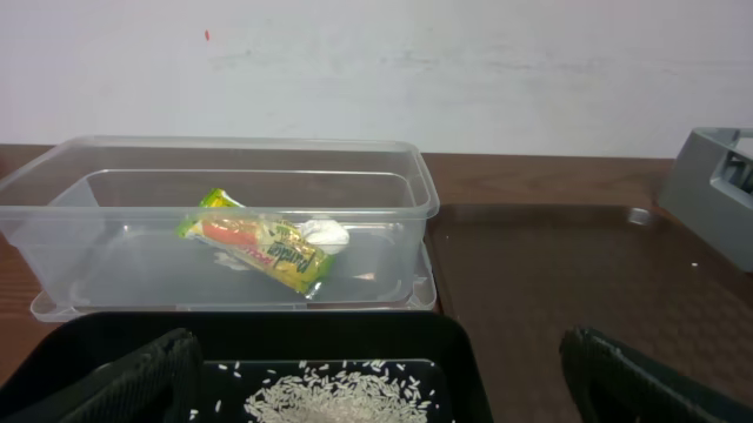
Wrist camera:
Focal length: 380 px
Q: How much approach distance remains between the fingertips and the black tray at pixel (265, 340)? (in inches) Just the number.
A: 5.1
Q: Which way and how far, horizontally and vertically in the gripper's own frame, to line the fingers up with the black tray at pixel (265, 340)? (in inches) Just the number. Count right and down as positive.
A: [-3.2, 5.0]
